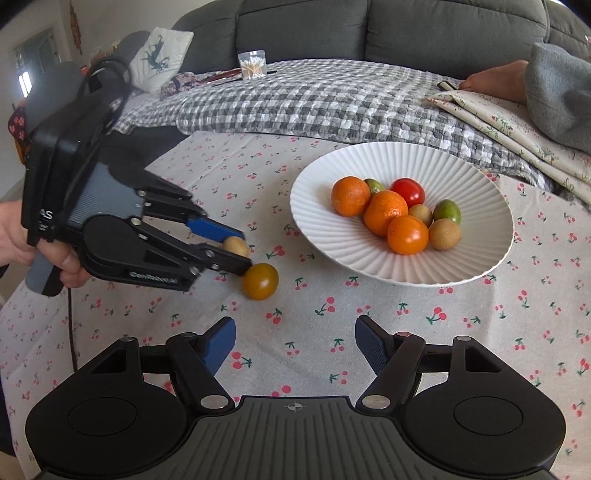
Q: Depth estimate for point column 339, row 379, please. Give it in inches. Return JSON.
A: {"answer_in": 6.8}
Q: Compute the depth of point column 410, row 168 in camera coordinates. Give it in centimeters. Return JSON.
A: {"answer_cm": 29.2}
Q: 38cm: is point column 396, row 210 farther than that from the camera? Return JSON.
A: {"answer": false}
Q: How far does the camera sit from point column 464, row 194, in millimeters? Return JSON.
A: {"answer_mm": 247}
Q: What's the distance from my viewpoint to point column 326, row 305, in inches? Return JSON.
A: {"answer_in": 8.5}
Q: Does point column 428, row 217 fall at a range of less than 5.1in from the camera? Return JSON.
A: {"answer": false}
